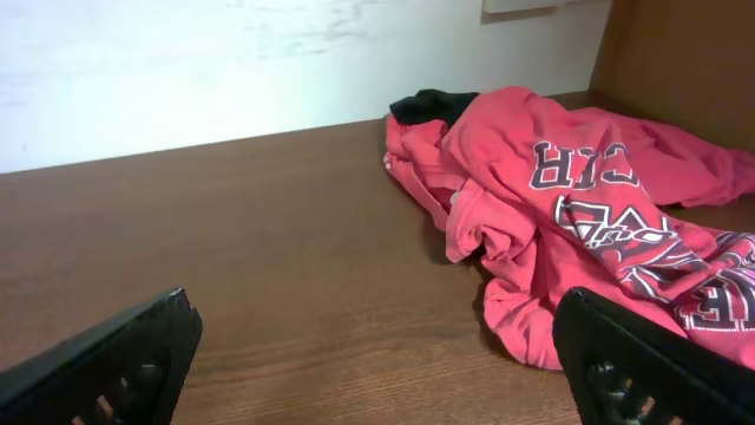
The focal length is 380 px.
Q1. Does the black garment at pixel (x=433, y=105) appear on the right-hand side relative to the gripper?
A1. yes

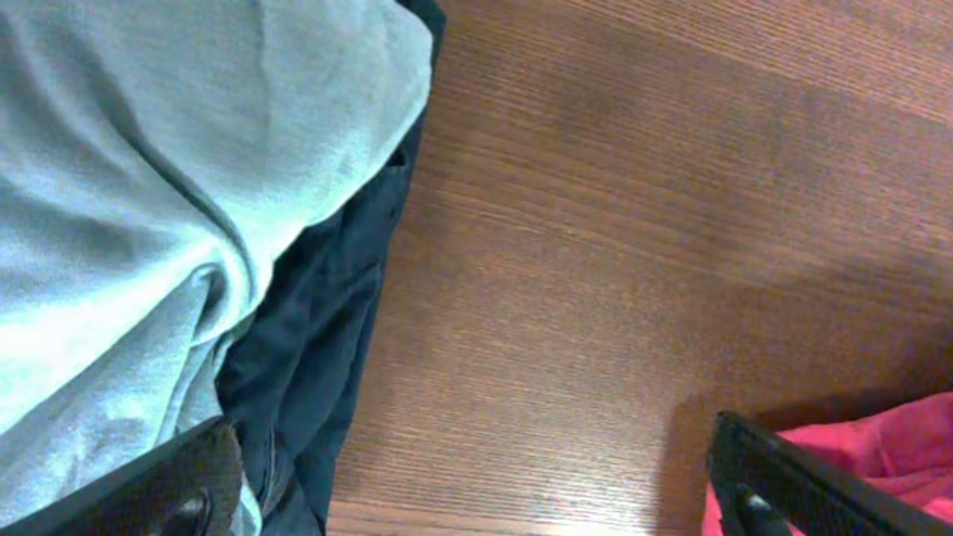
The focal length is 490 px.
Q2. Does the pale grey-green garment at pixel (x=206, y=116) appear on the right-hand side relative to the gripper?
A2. no

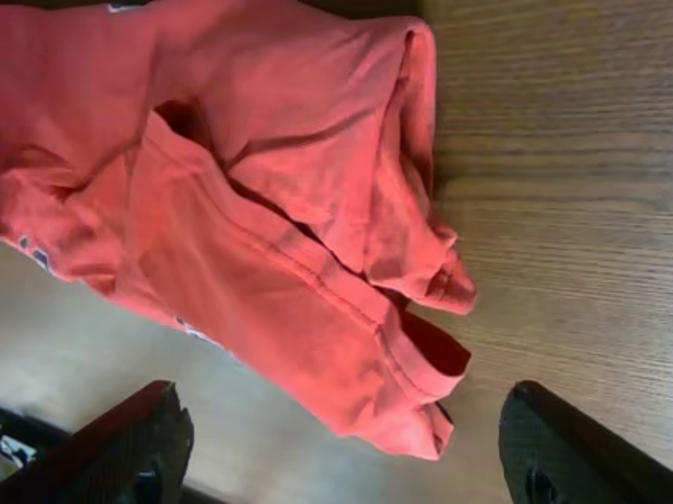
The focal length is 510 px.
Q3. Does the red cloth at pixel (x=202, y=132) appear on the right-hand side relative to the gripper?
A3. no

